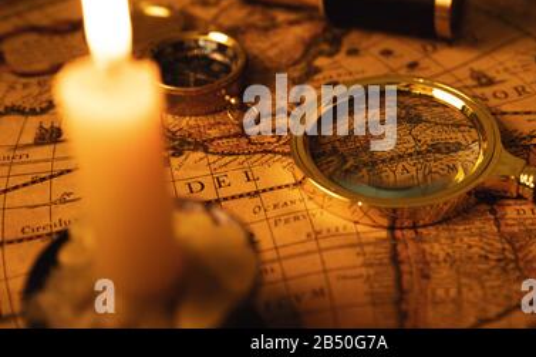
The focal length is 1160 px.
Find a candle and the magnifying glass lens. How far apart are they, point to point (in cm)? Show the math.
Candle: at (117, 134), depth ≈ 28.8 cm
Magnifying glass lens: at (411, 154), depth ≈ 39.3 cm
Offset across the image ≈ 8.2 cm
Depth offset = 39.3 − 28.8 = 10.5 cm
Total distance = √(offset across the image² + depth offset²) = √(8.2² + 10.5²) = 13.3 cm
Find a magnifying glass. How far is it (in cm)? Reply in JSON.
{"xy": [420, 161], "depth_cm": 38.9}
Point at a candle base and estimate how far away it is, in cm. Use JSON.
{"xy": [184, 306], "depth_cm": 31.1}
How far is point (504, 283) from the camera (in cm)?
35.6
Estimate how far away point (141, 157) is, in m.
0.295
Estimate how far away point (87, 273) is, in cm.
31.7
